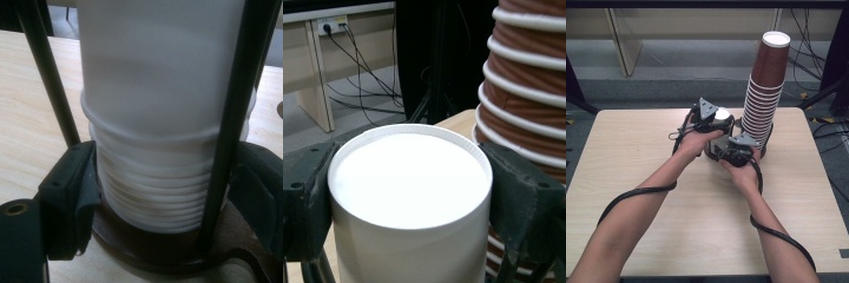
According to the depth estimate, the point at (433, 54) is 1.2 m from the camera.
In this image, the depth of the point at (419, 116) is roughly 1.3 m.
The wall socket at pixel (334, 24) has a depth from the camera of 1.3 m.
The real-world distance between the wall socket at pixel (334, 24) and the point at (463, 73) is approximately 0.7 m.
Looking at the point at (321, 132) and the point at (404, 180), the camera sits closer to the point at (404, 180).
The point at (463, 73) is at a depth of 1.3 m.
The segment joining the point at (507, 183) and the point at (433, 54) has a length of 1.2 m.
